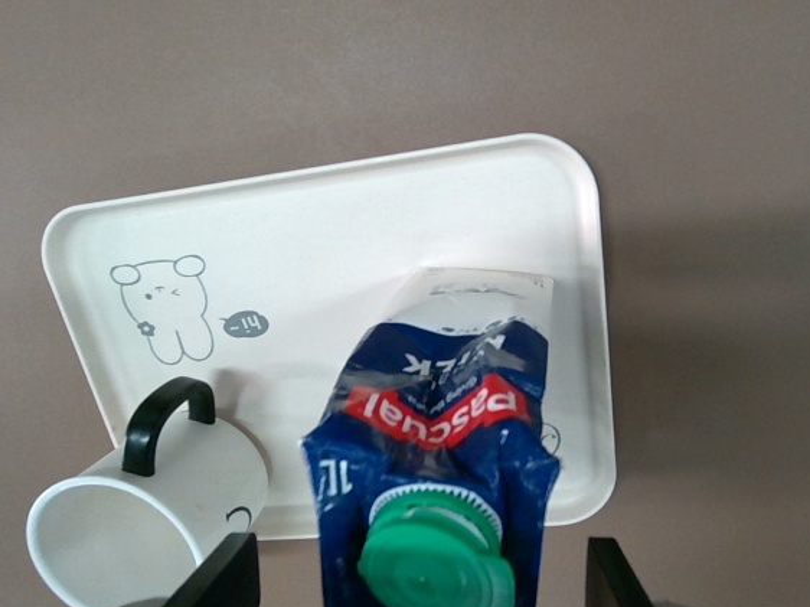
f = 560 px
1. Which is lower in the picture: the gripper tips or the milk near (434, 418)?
the gripper tips
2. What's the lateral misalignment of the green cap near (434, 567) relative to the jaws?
right by 0.4 cm
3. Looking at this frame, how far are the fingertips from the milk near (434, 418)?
4.2 cm
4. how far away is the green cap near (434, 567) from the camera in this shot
11.8 cm
